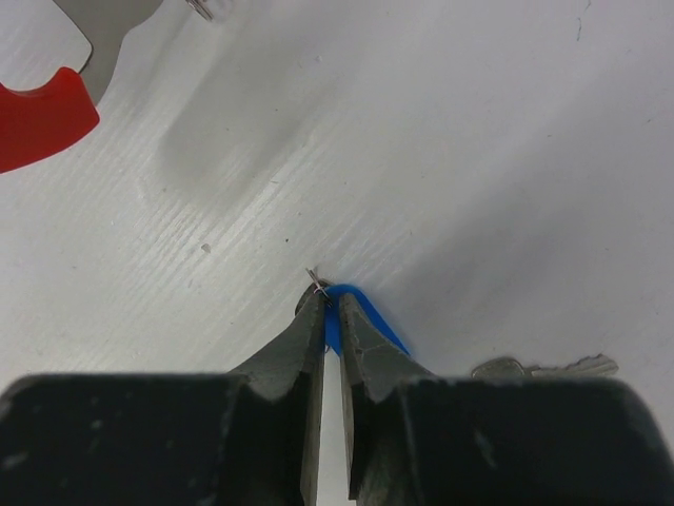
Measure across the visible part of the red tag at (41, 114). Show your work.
Real size ≈ 1.8 cm
Edge pixels: (34, 88), (52, 154)
Apparent size = sqrt((52 - 34)^2 + (154 - 88)^2) = 68 px
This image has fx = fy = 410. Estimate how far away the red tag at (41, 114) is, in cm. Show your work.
Depth = focal length * real size / apparent size = 410 * 1.8 / 68 = 10.9 cm
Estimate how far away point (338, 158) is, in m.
0.15
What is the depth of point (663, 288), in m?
0.15
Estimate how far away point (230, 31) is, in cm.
14.8
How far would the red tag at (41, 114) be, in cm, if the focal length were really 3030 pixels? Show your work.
Depth = focal length * real size / apparent size = 3030 * 1.8 / 68 = 80.2 cm
